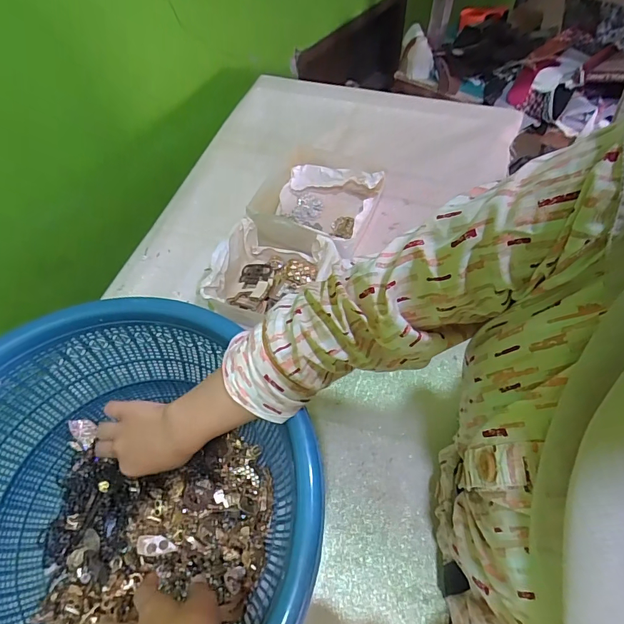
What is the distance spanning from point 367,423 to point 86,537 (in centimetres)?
35.3

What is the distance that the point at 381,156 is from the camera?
31.33 inches

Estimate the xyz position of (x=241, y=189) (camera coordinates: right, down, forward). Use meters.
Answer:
(-0.148, -0.258, 0.852)

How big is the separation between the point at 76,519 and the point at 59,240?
84.1cm

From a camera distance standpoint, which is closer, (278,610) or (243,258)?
(278,610)

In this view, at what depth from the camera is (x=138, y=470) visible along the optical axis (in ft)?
1.28

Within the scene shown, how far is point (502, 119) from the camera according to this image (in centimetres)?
87.5

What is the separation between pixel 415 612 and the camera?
0.43 meters

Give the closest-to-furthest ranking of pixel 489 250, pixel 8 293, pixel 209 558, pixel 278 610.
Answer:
pixel 489 250
pixel 278 610
pixel 209 558
pixel 8 293

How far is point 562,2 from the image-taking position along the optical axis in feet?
4.05

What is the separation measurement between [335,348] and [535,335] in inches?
5.26

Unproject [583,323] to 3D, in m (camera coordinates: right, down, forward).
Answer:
(0.137, 0.006, 0.204)

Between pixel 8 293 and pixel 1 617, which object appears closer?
pixel 1 617

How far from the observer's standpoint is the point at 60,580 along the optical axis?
1.462 ft

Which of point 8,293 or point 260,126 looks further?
point 8,293

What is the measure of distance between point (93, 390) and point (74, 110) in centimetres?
96.6

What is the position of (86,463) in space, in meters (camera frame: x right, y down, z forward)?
(-0.270, 0.181, 0.484)

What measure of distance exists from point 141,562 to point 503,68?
137.5 centimetres

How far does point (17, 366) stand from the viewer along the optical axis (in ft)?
1.39

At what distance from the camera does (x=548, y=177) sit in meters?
0.21

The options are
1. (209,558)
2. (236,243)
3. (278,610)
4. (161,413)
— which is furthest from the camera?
(236,243)

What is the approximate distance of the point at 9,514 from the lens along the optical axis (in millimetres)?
450

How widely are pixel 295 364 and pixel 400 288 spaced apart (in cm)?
9.9
